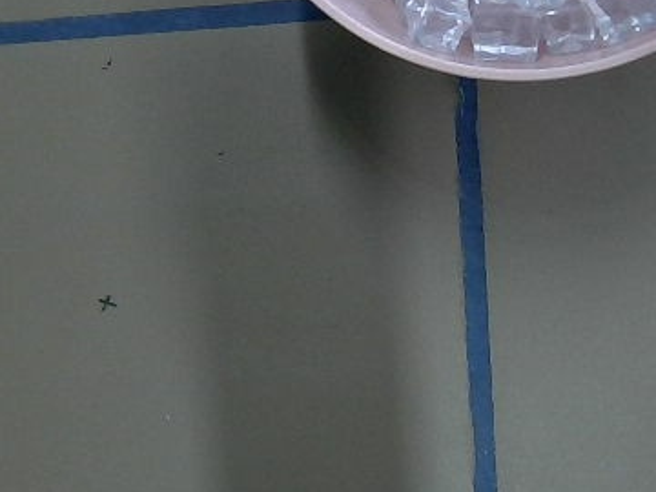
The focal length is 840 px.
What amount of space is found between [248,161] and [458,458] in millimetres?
161

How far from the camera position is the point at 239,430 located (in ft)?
1.282

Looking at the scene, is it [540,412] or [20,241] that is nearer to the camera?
[540,412]

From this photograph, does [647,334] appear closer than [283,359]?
Yes

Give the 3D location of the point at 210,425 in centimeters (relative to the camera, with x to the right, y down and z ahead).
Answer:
(-5.2, 8.1, 39.3)

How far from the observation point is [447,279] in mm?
366

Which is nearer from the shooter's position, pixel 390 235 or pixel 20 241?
pixel 390 235

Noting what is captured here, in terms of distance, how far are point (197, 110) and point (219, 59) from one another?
2.5 centimetres

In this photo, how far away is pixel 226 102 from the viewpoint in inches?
14.99

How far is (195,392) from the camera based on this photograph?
0.394 m

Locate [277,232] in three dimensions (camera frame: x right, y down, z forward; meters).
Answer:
(-0.022, -0.006, 0.380)

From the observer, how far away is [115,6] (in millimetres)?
388

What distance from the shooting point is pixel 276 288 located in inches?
15.06

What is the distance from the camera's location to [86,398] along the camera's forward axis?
0.405 m

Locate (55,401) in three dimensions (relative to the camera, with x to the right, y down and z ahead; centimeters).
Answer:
(-12.4, 7.1, 40.8)

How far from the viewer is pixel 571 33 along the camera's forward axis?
0.296 meters

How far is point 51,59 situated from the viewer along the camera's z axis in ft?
1.300

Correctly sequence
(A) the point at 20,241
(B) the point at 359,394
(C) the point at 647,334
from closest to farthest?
1. (C) the point at 647,334
2. (B) the point at 359,394
3. (A) the point at 20,241

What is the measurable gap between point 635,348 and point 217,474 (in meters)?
0.194

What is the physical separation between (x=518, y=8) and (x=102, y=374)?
9.73 inches

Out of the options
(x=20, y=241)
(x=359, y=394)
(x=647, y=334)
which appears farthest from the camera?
(x=20, y=241)

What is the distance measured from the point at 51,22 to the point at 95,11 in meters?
0.021

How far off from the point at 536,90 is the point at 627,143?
45 mm
